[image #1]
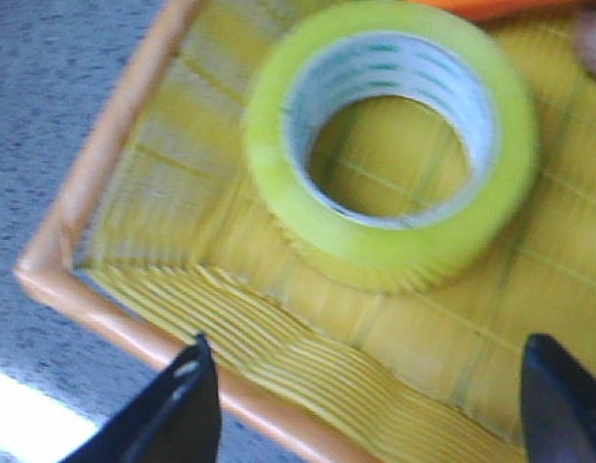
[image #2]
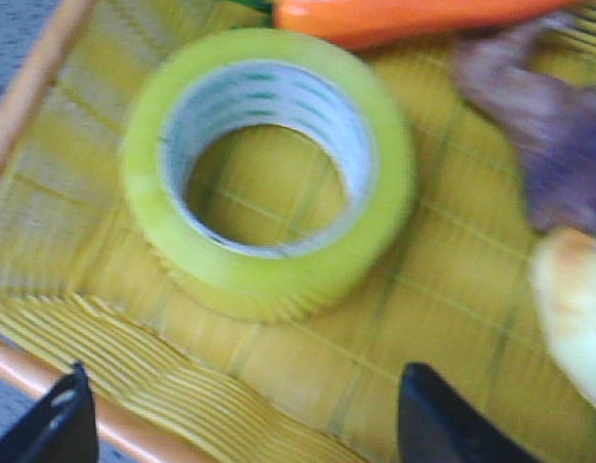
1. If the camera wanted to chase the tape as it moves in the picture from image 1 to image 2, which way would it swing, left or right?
left
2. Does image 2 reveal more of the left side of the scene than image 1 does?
no
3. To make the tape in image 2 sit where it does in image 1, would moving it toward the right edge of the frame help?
yes
